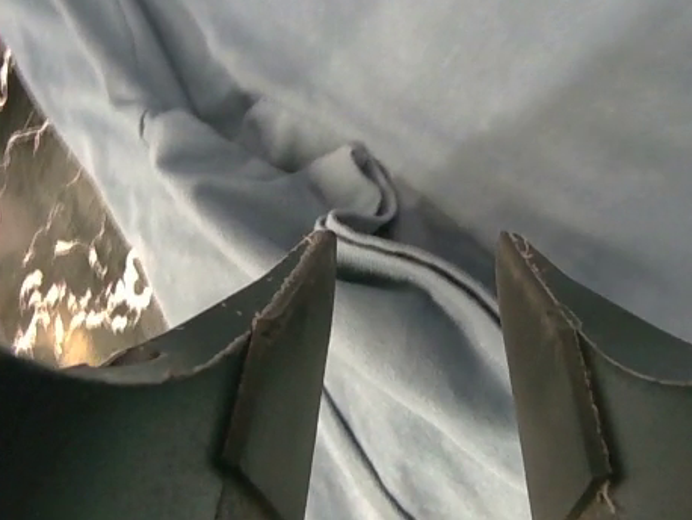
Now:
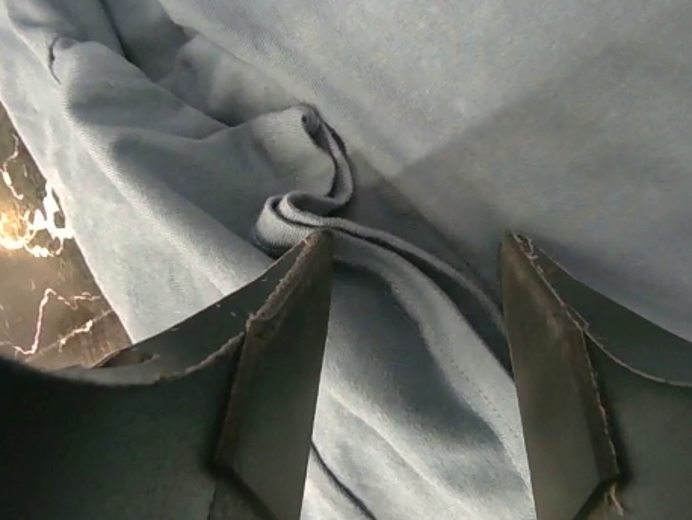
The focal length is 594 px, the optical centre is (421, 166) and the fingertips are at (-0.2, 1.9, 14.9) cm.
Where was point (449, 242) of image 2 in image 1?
[483, 248]
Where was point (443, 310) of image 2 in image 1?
[476, 312]
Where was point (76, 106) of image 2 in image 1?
[163, 161]
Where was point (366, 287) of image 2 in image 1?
[409, 296]
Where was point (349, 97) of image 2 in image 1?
[391, 131]
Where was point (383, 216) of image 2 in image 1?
[422, 231]
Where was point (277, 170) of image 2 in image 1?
[331, 202]
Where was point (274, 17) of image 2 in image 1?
[324, 74]
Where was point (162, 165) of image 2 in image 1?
[233, 203]
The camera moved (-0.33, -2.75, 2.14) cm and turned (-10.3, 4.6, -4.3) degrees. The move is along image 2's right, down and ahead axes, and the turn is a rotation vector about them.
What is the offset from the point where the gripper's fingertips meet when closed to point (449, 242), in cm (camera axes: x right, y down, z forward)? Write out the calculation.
In image 1: (483, 248)
Lens distortion: small
Corrected for the turn = (483, 248) rotated by (10.3, -4.6, 4.3) degrees = (432, 143)
Shift in y = 143 - 242 = -99 px
Pixels from centre = 143 - 166 = -23 px
Depth = (focal length * move down - pixels from centre * move ahead) / shift = (594 * (-2.75) - (-23) * 2.14) / (-99) = (-1633.5 - (-49.22)) / (-99) = -1584.28 / (-99) = 16.0 cm
Right of the camera = (x - centre x) * depth / focal length = (449 - 421) * 16.0 / 594 = 0.8 cm
Down from the camera = (y - centre y) * depth / focal length = (242 - 166) * 16.0 / 594 = 2.0 cm
Offset = (right, down, depth) - fingertips = (0.8, 2.0, 16.0) - (-0.2, 1.9, 14.9) = (1.0, 0.1, 1.1) cm
Between the fingers? maybe
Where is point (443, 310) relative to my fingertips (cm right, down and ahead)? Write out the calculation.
In image 1: (476, 312)
Lens distortion: small
Corrected for the turn = (476, 312) rotated by (10.3, -4.6, 4.3) degrees = (420, 204)
Shift in y = 204 - 310 = -106 px
Pixels from centre = 204 - 166 = 38 px
Depth = (focal length * move down - pixels from centre * move ahead) / shift = (594 * (-2.75) - 38 * 2.14) / (-106) = (-1633.5 - 81.32) / (-106) = -1714.82 / (-106) = 16.2 cm
Right of the camera = (x - centre x) * depth / focal length = (443 - 421) * 16.2 / 594 = 0.6 cm
Down from the camera = (y - centre y) * depth / focal length = (310 - 166) * 16.2 / 594 = 3.9 cm
Offset = (right, down, depth) - fingertips = (0.6, 3.9, 16.2) - (-0.2, 1.9, 14.9) = (0.8, 2.0, 1.3) cm
Between the fingers? no
